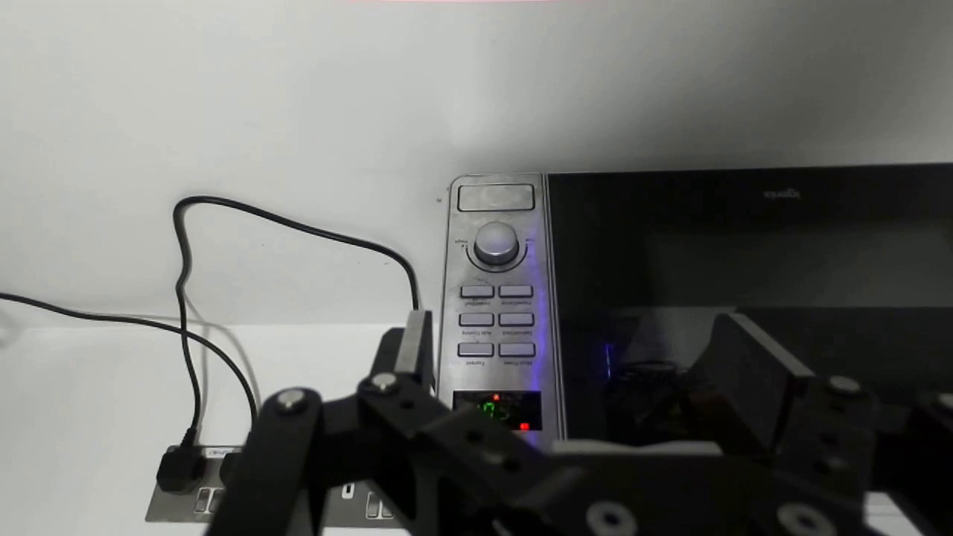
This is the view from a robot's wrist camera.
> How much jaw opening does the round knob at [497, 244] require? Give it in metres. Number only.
0.030
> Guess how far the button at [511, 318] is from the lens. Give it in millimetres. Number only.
343
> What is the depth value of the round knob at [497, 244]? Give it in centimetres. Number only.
36.5
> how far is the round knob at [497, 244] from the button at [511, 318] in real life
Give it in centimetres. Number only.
5.6
